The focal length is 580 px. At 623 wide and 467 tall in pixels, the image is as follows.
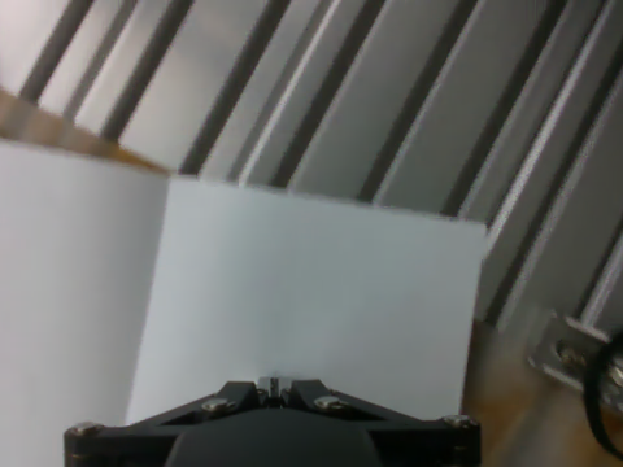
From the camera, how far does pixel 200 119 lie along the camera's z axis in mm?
272

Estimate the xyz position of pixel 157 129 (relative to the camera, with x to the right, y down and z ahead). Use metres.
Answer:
(-0.072, -0.049, 0.269)

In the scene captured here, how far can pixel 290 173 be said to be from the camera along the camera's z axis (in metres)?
0.276

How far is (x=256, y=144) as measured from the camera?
0.275 m

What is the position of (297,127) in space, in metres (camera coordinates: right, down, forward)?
(-0.006, -0.050, 0.277)

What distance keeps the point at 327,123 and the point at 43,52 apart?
0.135 m

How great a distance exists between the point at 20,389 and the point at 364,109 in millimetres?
204

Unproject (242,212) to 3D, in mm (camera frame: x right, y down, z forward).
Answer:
(-32, -10, 272)

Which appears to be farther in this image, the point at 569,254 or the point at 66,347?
the point at 569,254

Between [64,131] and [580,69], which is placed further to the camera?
[580,69]

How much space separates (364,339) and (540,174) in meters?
0.117

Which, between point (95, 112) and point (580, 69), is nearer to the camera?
point (95, 112)

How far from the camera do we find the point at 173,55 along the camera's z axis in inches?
10.66

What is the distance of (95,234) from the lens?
0.866ft

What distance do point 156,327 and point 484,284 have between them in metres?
0.157

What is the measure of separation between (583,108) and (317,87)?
5.12 inches

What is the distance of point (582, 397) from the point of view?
0.952 ft

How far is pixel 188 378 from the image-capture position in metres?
0.268

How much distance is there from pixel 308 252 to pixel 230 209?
0.042 m

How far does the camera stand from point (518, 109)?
0.288 m

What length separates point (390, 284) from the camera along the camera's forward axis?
0.917 feet
